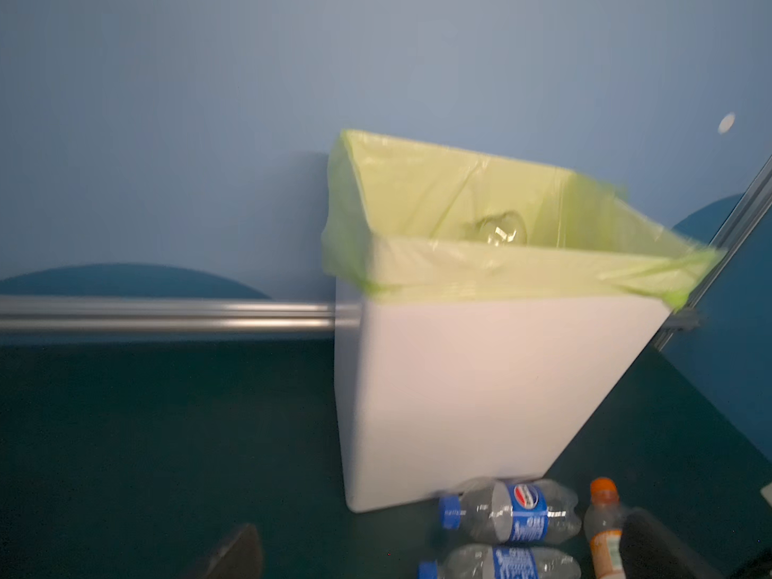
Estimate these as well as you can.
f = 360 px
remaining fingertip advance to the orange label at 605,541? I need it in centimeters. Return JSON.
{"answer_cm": 18.0}

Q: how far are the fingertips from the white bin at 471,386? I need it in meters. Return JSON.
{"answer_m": 0.206}

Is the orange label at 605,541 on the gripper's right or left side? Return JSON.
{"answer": "right"}

